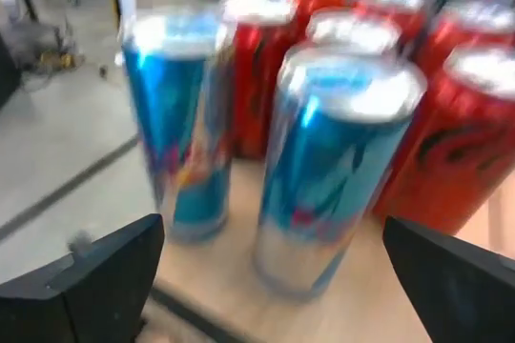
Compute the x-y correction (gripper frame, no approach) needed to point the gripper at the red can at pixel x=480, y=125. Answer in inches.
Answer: right 4.1, then up 1.1
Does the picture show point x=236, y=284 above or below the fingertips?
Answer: below
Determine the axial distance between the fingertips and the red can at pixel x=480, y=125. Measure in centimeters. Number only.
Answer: 5.3
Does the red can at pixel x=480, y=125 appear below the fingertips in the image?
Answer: no
